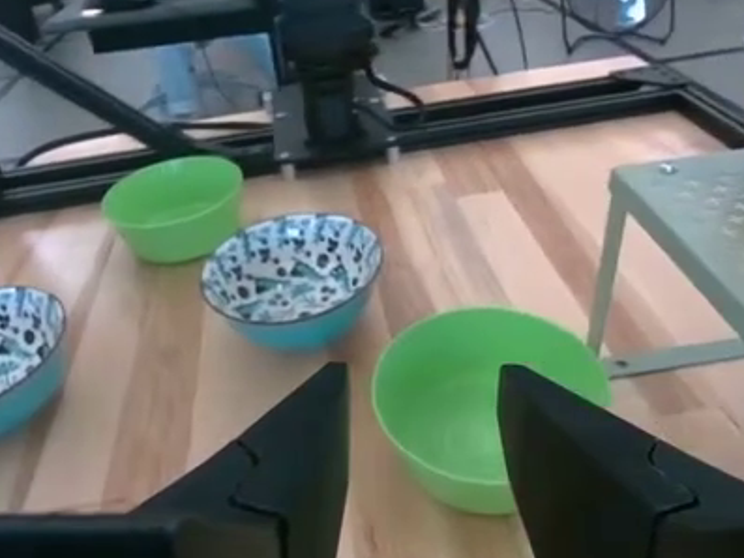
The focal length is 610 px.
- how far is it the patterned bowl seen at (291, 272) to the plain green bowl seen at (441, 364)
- about 144 mm
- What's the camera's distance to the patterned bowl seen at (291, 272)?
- about 448 mm
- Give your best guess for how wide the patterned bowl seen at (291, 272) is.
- about 113 mm
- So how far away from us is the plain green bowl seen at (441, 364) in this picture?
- about 360 mm
